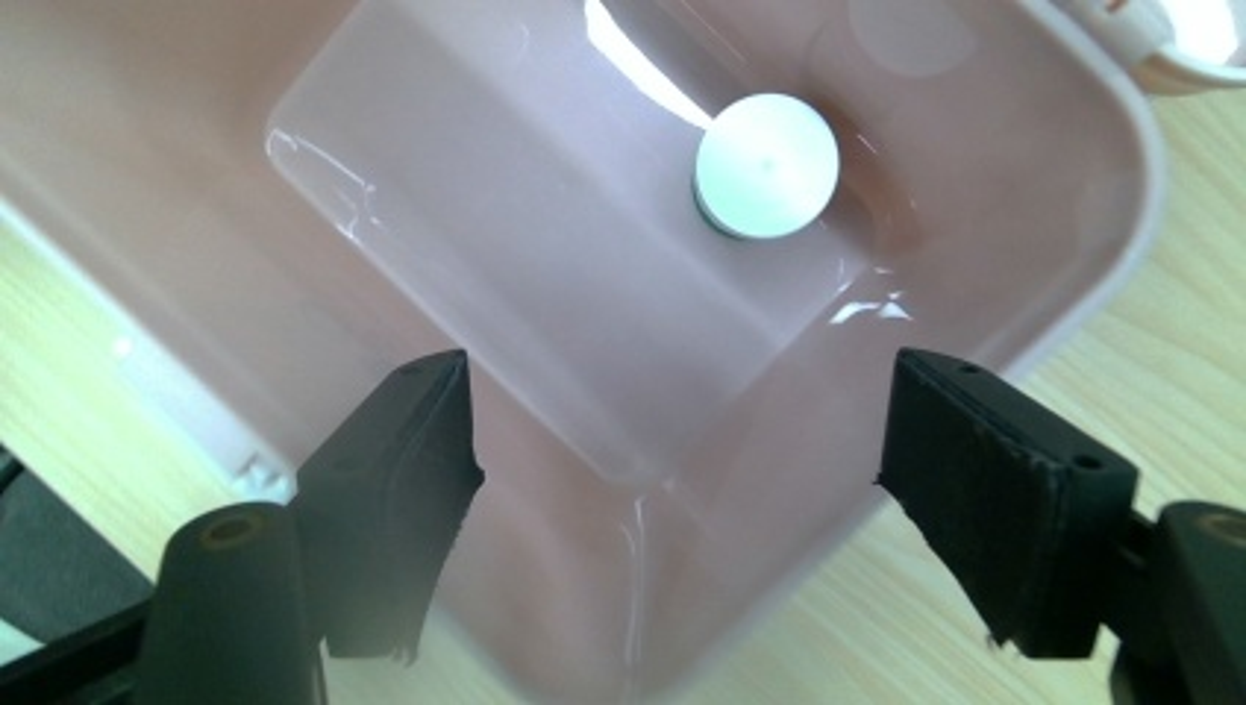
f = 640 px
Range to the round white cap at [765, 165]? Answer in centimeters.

The depth is 18.2 cm.

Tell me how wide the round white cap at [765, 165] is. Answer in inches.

It measures about 1.6 in.

